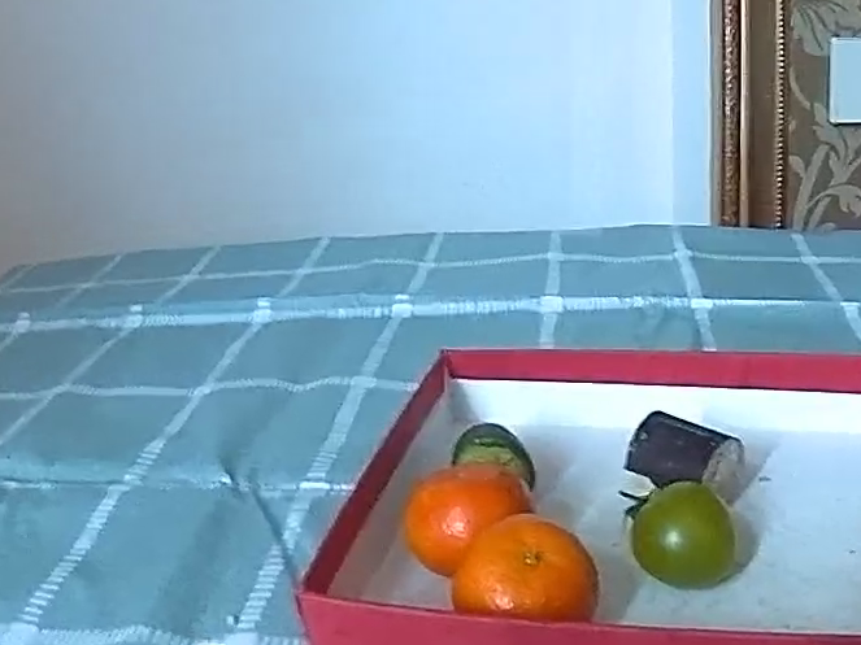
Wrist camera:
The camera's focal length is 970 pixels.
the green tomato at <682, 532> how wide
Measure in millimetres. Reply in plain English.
34 millimetres

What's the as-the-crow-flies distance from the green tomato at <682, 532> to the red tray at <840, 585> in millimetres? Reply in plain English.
Straight line: 61 millimetres.

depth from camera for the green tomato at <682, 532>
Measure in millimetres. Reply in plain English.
Close to 303 millimetres.

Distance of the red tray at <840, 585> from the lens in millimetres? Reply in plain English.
314 millimetres, roughly.

